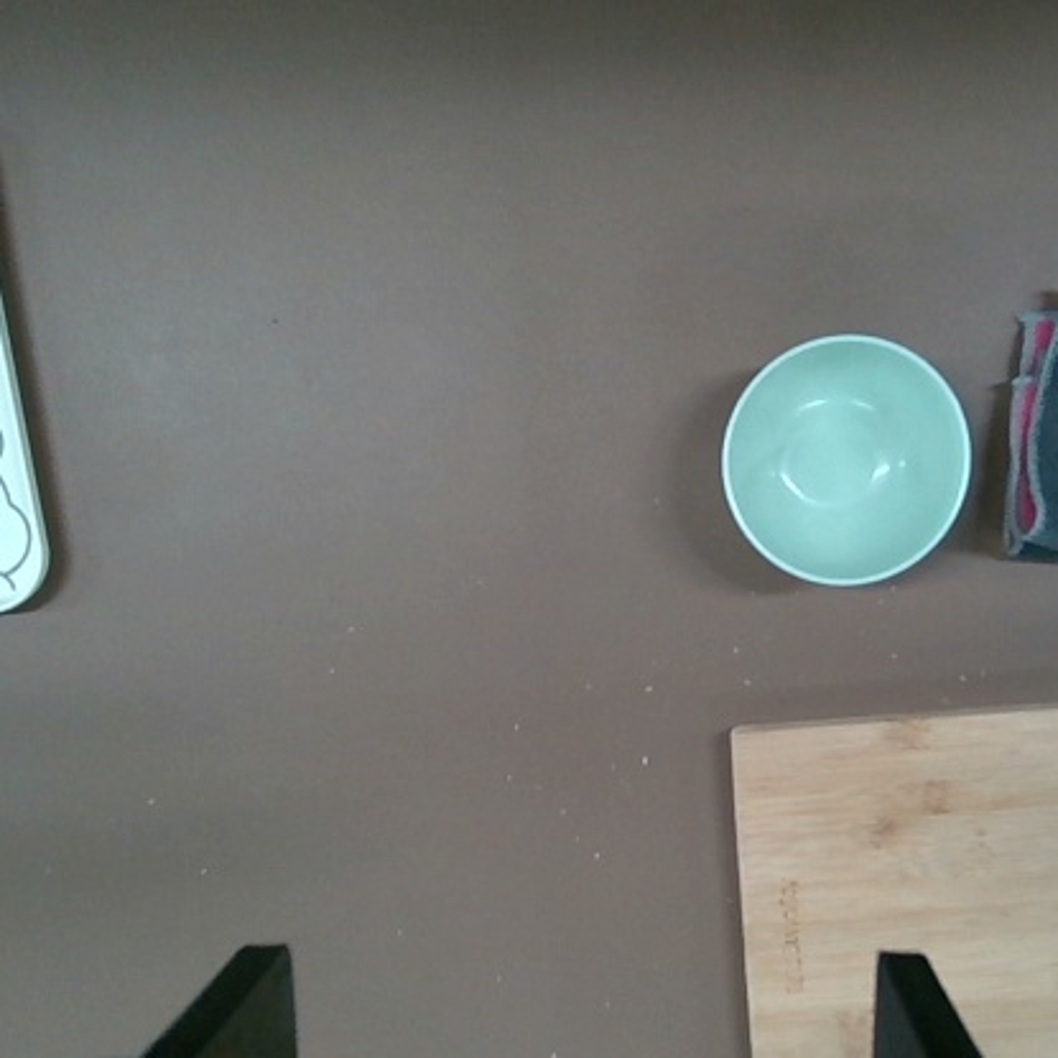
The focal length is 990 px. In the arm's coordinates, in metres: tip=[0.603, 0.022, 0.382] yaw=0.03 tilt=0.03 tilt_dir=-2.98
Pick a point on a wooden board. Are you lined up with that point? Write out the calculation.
Wooden board: at (962, 840)
Where the gripper would land: (653, 640)
Offset right in the image ≈ 0.170 m
Offset up in the image ≈ -0.111 m
Image right, in the arm's axes = (cos(yaw), sin(yaw)) = (cos(0.03), sin(0.03)) = (1.000, 0.030)
Image up, in the arm's axes = (-sin(yaw), cos(yaw)) = (-0.030, 1.000)
Move = offset right · image right + offset up · image up = 0.170 · (1.000, 0.030) + (-0.111) · (-0.030, 1.000) = (0.173, -0.106) m
New position = tip + move = (0.603, 0.022) + (0.173, -0.106) = (0.776, -0.084) m
Length of the move = √(0.173² + (-0.106)²) = 0.203 m
Lined up (within 0.02 m)? 0.203 ≥ 0.02, so no
